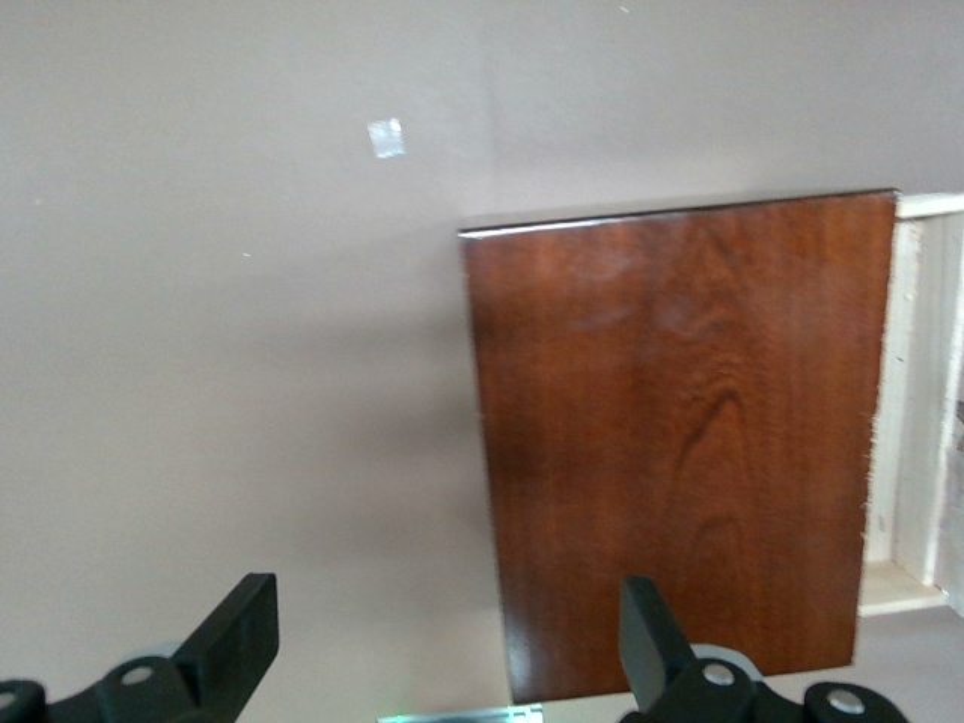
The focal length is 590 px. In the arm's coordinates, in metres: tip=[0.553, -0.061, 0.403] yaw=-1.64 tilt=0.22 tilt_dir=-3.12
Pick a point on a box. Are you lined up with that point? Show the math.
Box: pixel (678, 437)
Going straight down, the gripper lands at: (466, 304)
Gap right in the picture ≈ 0.137 m
Gap up in the picture ≈ -0.048 m
Picture right, in the arm's axes = (cos(yaw), sin(yaw)) = (cos(-1.64), sin(-1.64)) = (-0.069, -0.998)
Picture up, in the arm's axes = (-sin(yaw), cos(yaw)) = (0.998, -0.069)
Move = gap right · picture right + gap up · picture up = 0.137 · (-0.069, -0.998) + (-0.048) · (0.998, -0.069) = (-0.057, -0.133) m
Goal = tip + move = (0.553, -0.061) + (-0.057, -0.133) = (0.496, -0.194) m
Length of the move = √((-0.057)² + (-0.133)²) = 0.145 m
Lined up (within 0.02 m)? 0.145 ≥ 0.02, so no
